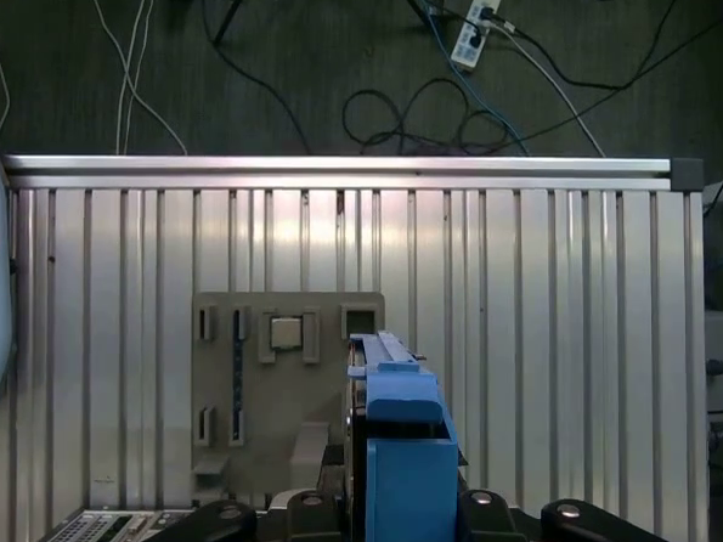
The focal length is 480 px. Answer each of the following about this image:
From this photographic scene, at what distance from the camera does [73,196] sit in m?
0.53

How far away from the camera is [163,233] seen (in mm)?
534

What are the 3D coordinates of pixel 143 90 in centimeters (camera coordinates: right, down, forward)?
(-62.6, -51.9, 138.2)

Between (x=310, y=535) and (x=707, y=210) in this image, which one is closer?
(x=310, y=535)

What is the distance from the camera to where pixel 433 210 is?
546 mm

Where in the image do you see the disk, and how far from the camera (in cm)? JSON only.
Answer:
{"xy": [402, 459], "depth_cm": 10.9}

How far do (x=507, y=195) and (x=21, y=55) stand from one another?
152.1 cm

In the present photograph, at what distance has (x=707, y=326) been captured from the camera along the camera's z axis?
40.18 inches

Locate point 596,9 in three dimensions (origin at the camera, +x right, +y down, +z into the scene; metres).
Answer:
(0.700, -0.782, 1.448)

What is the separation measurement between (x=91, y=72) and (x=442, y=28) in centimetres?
102.6

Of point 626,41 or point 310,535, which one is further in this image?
point 626,41

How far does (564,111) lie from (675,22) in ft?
1.46

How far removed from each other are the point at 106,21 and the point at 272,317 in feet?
4.38

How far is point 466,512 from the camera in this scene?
104 mm

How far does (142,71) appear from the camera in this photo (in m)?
1.39

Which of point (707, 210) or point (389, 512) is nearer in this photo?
point (389, 512)

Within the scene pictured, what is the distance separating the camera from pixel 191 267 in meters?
0.53

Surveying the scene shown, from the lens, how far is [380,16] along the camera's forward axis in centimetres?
140.4
